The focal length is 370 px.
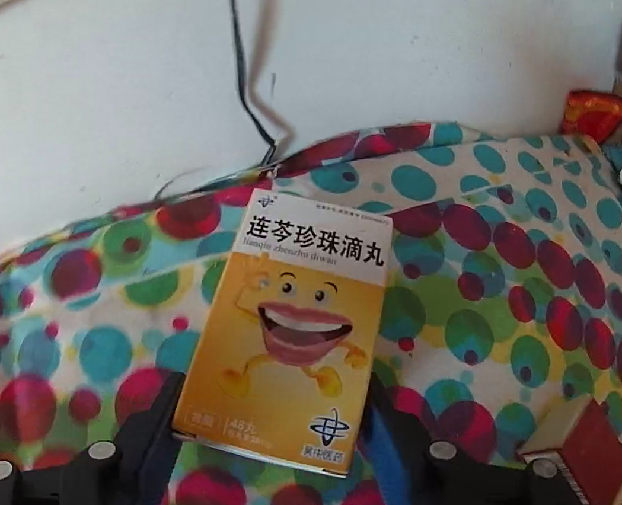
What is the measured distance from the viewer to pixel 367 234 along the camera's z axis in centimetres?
12.2

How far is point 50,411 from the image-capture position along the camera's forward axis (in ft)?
0.353

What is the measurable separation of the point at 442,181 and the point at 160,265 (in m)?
0.149

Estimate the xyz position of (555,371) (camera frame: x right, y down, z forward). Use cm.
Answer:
(11.7, 5.2, 13.7)

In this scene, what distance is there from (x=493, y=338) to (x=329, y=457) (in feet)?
0.316

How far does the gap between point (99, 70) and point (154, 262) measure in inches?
3.30

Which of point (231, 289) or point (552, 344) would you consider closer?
point (231, 289)

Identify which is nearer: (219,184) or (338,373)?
(338,373)

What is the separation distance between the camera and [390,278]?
0.154 meters

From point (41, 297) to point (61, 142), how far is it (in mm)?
71

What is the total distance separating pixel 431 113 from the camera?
0.632 feet

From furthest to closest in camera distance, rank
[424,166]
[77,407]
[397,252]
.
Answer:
[424,166] > [397,252] > [77,407]

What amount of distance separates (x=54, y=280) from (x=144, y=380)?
0.068 metres

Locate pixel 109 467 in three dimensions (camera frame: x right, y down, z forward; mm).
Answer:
(-44, 47, 61)

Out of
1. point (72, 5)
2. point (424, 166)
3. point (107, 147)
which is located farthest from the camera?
point (424, 166)

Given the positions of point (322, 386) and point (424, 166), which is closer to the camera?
point (322, 386)

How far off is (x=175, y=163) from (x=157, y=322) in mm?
73

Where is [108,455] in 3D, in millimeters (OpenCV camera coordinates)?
(-45, 46, 64)

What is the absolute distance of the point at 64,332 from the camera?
0.126 meters

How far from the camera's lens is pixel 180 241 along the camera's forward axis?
15.2 centimetres

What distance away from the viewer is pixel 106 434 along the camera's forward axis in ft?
0.353

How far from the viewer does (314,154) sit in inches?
7.23

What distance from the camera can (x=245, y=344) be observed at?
100 millimetres
